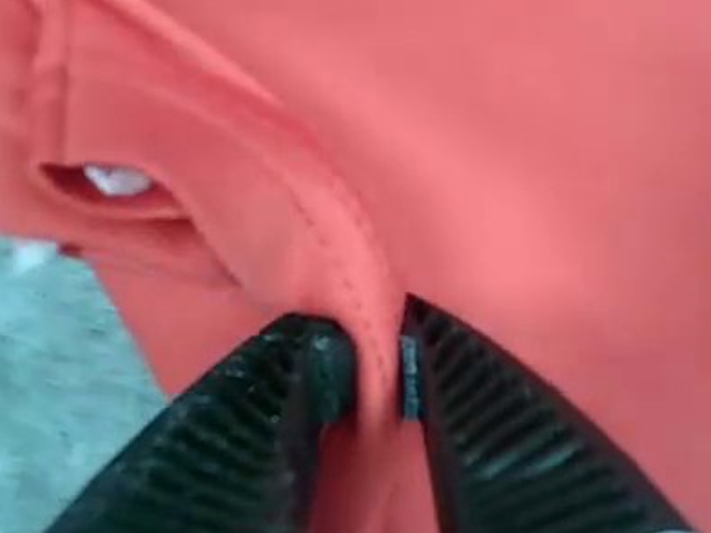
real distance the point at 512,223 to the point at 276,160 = 4 centimeters.
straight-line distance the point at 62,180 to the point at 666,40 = 10 centimeters.
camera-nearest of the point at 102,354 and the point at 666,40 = The point at 666,40.
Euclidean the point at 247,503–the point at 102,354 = 9 centimeters.
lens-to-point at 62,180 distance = 14 centimeters.
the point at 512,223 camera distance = 15 centimeters.
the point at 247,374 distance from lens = 11 centimeters.
